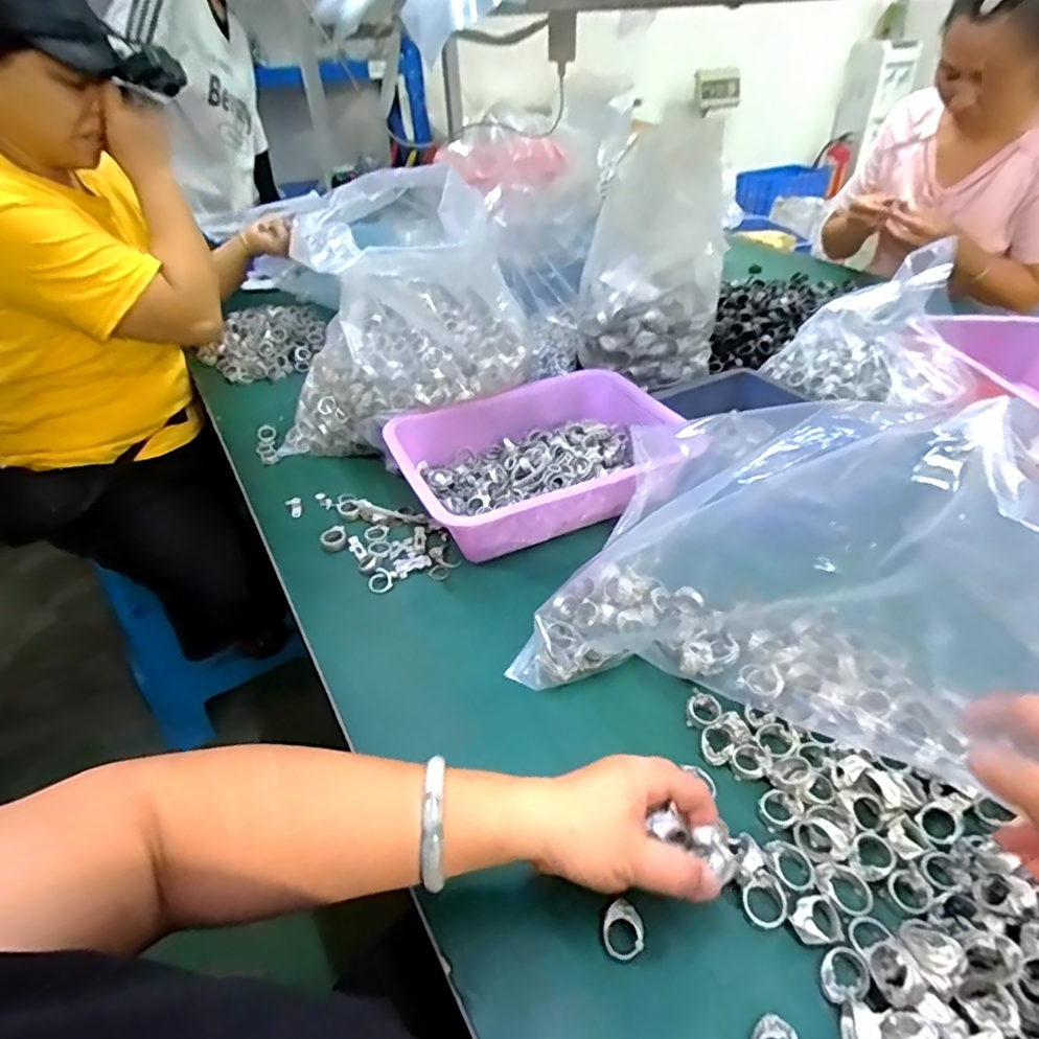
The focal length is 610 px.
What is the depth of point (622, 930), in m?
0.348
